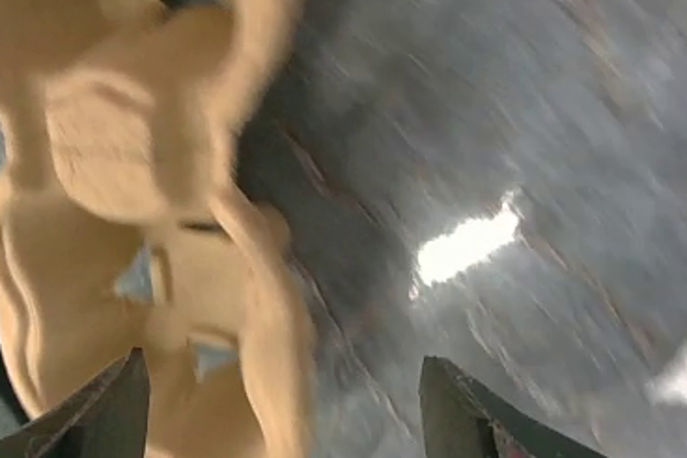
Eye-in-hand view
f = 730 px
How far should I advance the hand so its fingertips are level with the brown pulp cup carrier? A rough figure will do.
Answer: 60 millimetres
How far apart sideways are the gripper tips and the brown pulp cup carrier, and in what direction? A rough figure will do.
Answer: left 38 millimetres
